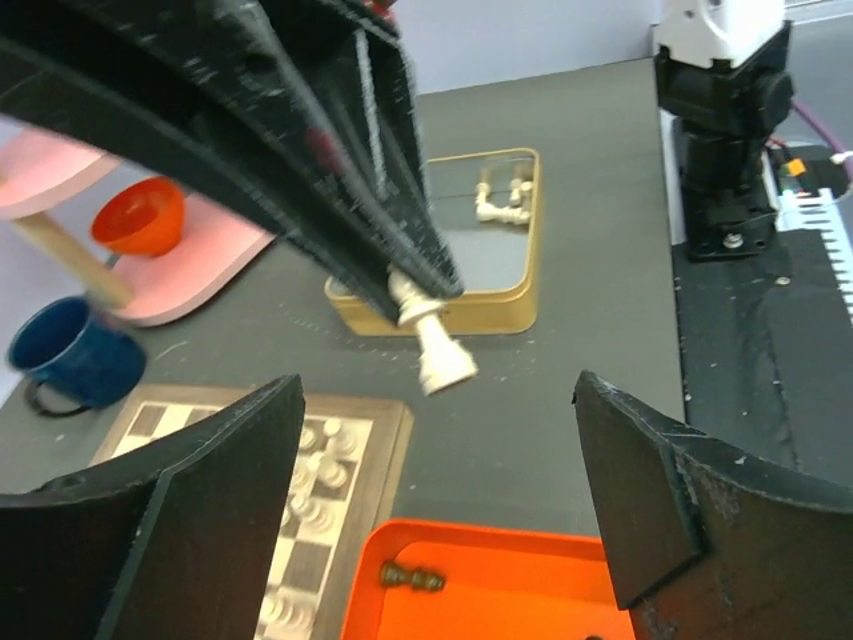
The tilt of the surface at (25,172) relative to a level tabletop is 2°.
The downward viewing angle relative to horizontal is 49°.
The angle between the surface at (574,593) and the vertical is 86°.
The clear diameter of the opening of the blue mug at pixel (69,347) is 0.080 meters.
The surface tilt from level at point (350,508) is 2°.
